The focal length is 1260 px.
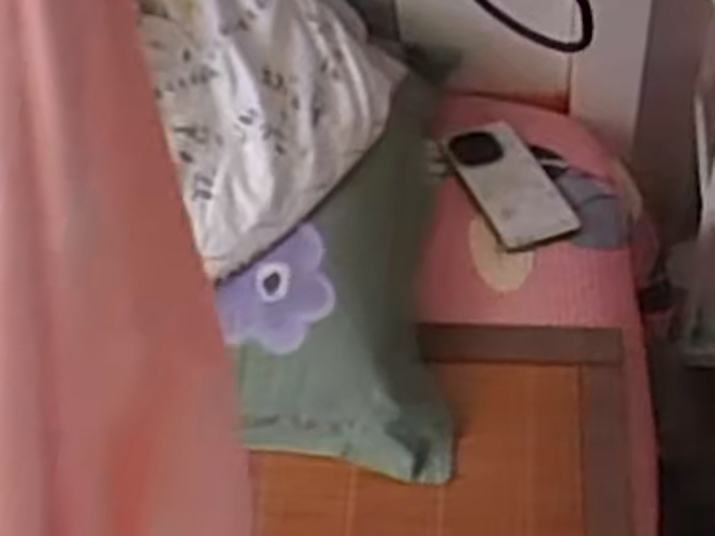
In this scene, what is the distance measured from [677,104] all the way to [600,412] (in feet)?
1.278

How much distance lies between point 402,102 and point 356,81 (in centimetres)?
7.4

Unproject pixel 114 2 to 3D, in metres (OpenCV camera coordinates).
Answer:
(-0.116, -0.127, 0.611)

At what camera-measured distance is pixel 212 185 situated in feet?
3.372

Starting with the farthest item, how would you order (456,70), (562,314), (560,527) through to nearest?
(456,70)
(562,314)
(560,527)

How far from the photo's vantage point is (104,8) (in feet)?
1.974

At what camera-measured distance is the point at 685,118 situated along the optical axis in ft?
4.107

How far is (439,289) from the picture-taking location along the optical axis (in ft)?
3.510

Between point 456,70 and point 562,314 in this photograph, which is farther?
point 456,70

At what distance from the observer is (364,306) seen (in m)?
1.019

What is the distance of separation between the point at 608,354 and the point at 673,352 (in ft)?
1.015

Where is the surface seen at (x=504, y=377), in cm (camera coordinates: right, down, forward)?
(12.1, 9.0, 102.6)

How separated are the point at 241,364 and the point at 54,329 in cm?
44.7

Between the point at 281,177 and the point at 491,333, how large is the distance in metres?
0.218

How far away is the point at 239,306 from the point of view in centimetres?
100.5

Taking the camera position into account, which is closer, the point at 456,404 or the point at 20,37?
the point at 20,37

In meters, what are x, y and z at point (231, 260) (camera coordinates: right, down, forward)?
(-0.100, -0.006, 1.014)

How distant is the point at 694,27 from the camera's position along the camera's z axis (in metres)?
1.169

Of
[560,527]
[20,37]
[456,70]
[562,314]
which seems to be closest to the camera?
[20,37]

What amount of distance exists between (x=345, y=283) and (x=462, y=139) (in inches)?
9.68

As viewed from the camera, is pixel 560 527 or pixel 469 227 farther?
pixel 469 227

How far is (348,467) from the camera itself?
39.55 inches

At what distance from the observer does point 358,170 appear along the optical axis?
1.071 meters
